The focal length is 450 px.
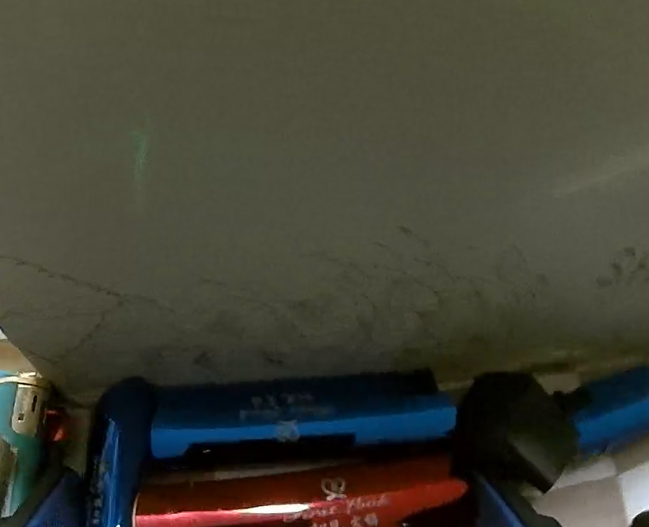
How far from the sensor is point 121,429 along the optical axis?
8.7 cm

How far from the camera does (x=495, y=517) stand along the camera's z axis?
0.079 meters

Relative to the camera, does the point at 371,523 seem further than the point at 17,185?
Yes

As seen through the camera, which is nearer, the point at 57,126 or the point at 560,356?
the point at 57,126

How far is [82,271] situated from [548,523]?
101 mm

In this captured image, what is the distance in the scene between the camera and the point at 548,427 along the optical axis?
9.0cm

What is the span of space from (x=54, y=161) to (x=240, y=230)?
31mm

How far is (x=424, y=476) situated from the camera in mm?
88

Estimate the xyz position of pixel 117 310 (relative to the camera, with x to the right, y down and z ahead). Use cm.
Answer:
(-3.9, 0.8, 7.8)

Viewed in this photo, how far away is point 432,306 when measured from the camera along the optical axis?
9.2 centimetres

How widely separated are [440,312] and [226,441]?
5.5cm

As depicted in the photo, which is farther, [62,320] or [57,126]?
[62,320]

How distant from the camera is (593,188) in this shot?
73 mm

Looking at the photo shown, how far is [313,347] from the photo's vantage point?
97 mm

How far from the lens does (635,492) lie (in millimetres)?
92

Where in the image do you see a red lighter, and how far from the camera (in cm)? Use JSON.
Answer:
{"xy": [304, 510], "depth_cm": 7.9}

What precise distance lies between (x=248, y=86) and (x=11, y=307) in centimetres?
6.3

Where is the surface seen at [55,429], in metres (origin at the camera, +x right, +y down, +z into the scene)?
(-0.068, 0.040, 0.093)
